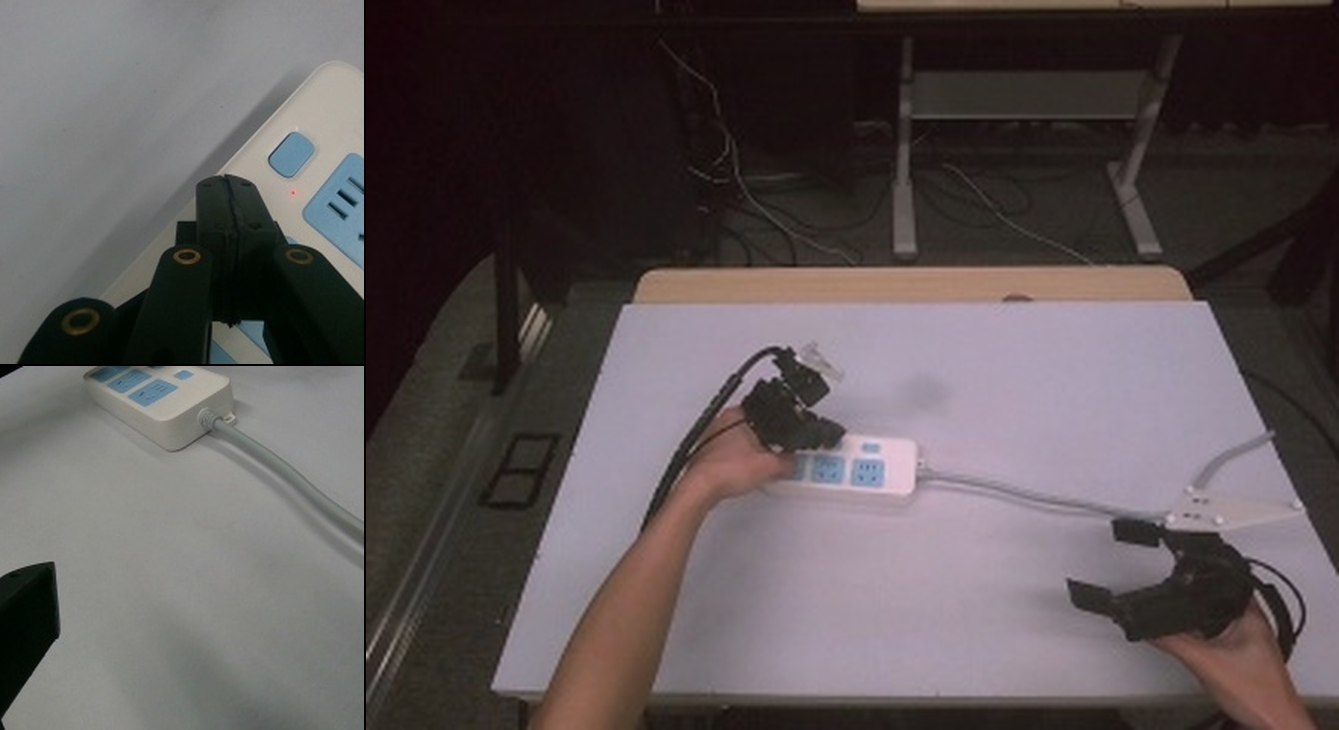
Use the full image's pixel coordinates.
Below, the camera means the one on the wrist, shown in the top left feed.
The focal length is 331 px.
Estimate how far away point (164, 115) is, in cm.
15.9
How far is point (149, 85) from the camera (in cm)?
16.3
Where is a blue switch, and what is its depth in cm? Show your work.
Location: (291, 153)
Endpoints: (280, 142), (302, 165)
Size in pixels = sqrt((302 - 280)^2 + (165 - 142)^2) = 32 px
Actual size ≈ 1.2 cm
Distance from the camera = focal length * actual size / size in pixels = 331 * 1.2 / 32 = 12.4 cm
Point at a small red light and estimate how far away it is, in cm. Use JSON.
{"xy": [291, 192], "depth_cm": 11.9}
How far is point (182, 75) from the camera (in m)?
0.166
